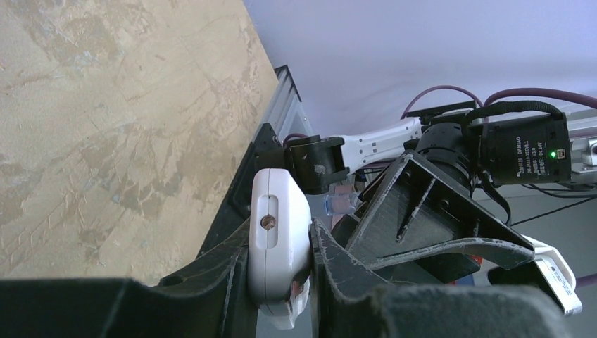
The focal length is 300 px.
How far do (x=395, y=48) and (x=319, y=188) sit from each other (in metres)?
0.391

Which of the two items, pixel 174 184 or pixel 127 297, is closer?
pixel 127 297

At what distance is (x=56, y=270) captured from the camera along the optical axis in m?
0.228

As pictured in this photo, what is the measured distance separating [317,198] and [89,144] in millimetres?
578

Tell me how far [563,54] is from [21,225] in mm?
889

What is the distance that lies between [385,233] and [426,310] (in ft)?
0.490

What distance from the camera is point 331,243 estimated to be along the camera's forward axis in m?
0.107

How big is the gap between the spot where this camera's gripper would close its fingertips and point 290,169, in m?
0.314

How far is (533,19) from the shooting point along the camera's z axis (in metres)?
0.578

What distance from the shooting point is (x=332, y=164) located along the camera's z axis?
461mm

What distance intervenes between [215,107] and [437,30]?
480 millimetres

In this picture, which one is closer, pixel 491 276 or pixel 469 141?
pixel 491 276

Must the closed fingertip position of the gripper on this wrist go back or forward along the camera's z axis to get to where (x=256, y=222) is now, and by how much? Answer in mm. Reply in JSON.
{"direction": "back", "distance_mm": 39}

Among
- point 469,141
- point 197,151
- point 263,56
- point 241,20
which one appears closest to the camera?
point 469,141

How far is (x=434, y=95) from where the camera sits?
72.2cm

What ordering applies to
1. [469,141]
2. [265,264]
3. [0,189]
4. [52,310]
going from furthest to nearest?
[469,141] > [0,189] > [265,264] > [52,310]

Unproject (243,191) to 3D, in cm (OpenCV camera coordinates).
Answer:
(-9.2, 3.1, 47.0)

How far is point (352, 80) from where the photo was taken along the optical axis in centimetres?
71.7

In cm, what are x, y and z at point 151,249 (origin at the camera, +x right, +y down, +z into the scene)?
(-15.6, 8.0, 30.7)

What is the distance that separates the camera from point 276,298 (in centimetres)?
10.2

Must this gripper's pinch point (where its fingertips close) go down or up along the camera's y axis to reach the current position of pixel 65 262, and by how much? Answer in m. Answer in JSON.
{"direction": "down", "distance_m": 0.047}

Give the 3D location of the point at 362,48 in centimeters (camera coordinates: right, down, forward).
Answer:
(13.1, -26.8, 65.9)

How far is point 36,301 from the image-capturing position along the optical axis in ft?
0.103

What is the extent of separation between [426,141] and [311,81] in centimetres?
49.8

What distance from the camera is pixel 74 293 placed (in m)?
0.032

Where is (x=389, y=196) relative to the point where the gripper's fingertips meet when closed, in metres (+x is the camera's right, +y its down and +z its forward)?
(0.062, -0.009, 0.042)
